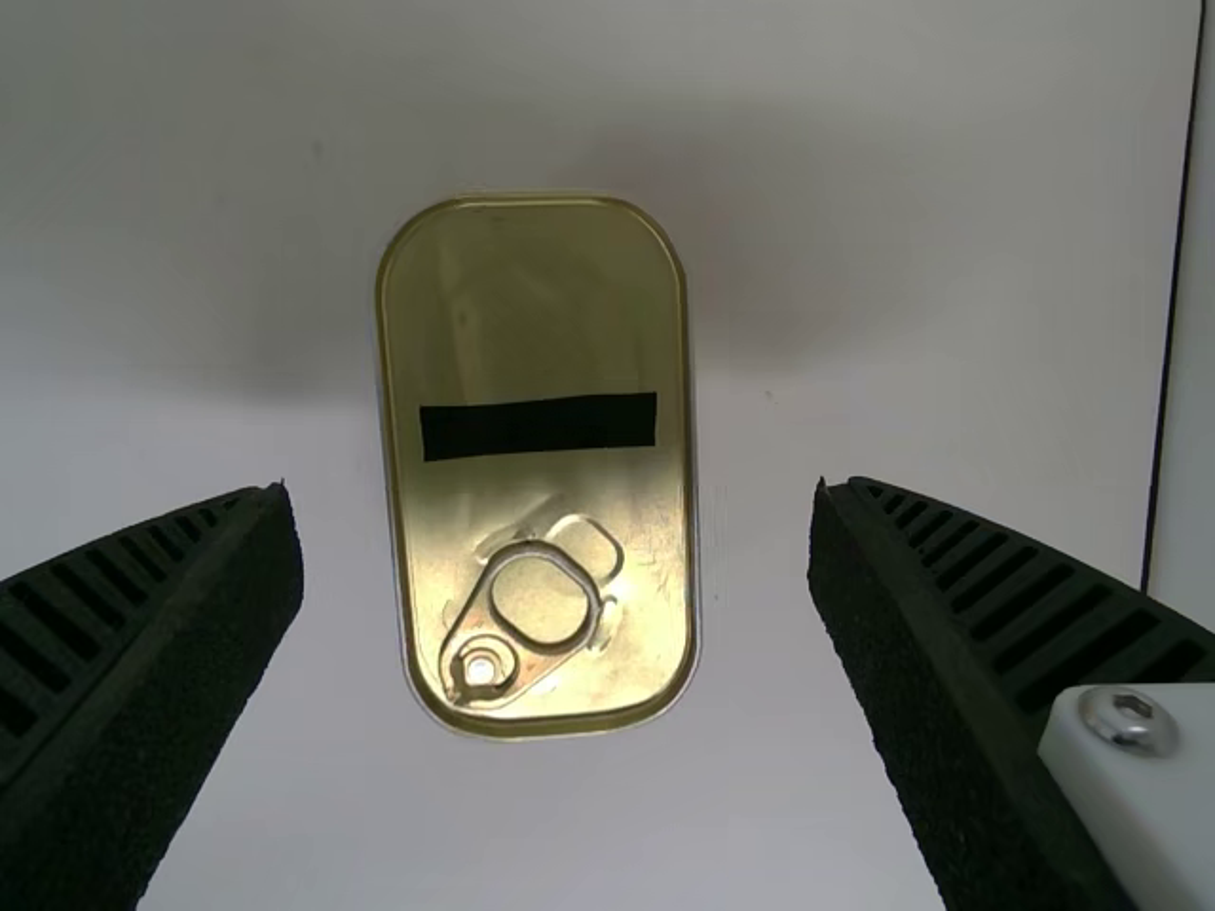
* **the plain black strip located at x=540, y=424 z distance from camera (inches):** 5.4
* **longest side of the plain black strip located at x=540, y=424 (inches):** 1.7
